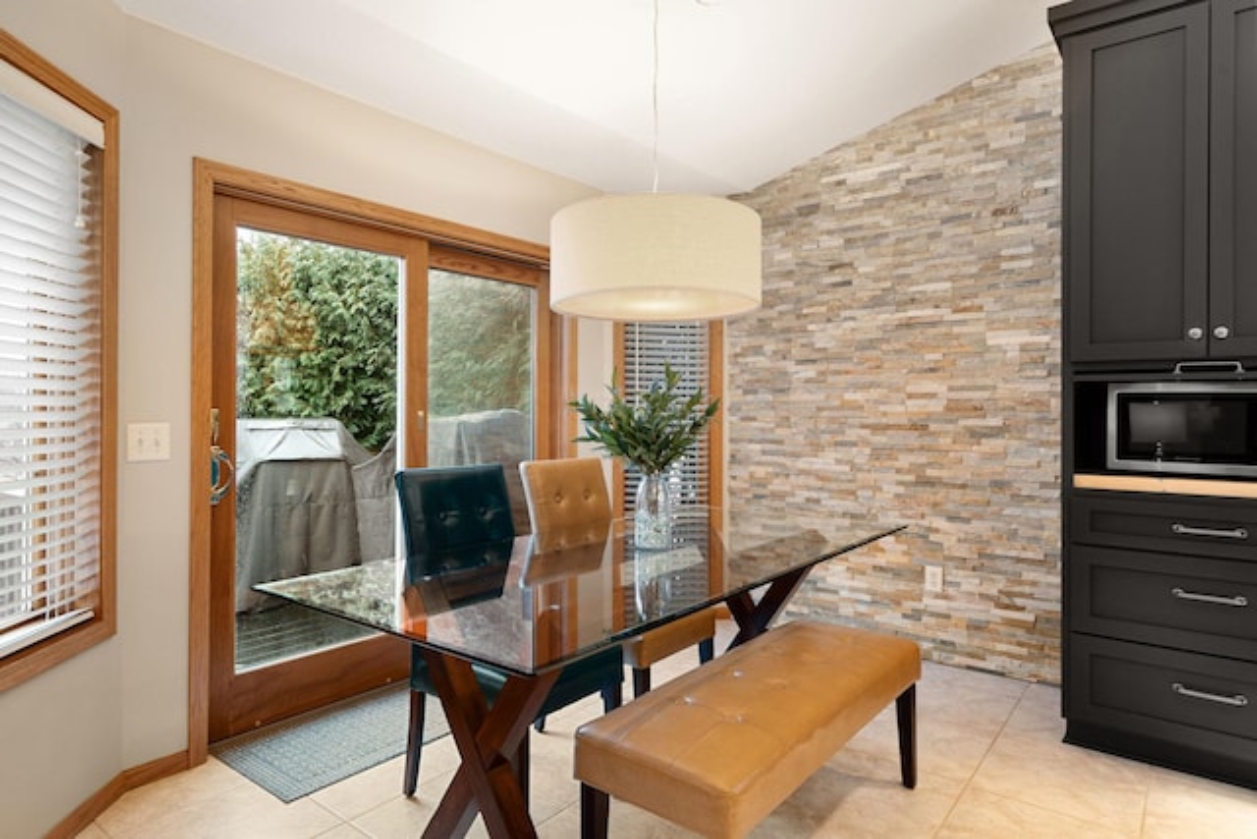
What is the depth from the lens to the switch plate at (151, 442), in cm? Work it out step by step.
Opposite edges: (125, 442), (171, 442)
Real size across the view: about 14.7 cm
Size in pixels = 171 - 125 = 46 px
Focal length: about 730 px
Depth = focal length * real size / size in pixels = 730 * 14.7 / 46 = 233.3 cm
